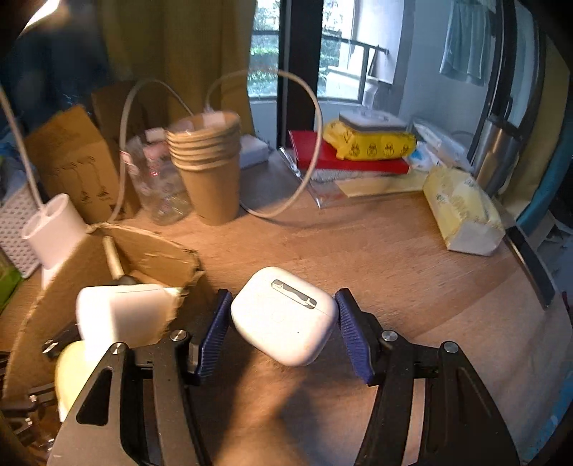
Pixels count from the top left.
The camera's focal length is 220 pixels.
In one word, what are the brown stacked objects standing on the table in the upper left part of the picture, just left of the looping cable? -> Cups
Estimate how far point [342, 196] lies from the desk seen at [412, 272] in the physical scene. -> roughly 5 in
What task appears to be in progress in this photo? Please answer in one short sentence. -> The gripper appears to be picking up or moving a rounded object at the table.
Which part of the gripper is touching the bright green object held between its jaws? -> The object held between the jaws is white, not bright green.
